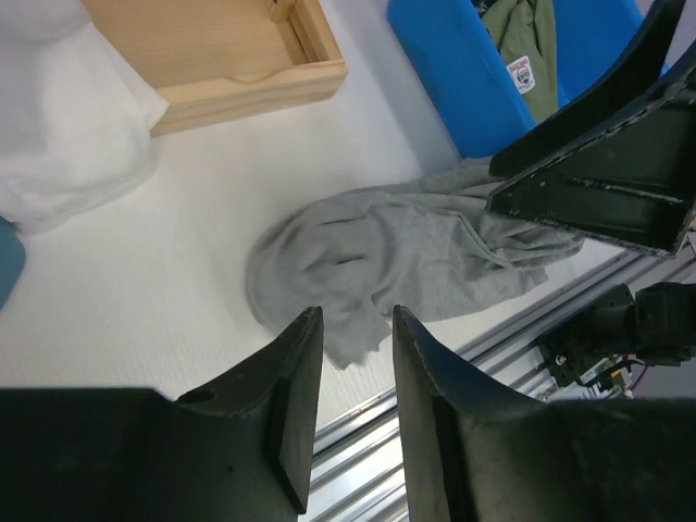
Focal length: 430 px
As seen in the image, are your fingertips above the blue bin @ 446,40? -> No
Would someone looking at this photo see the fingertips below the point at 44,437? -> No
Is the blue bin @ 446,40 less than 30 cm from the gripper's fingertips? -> No
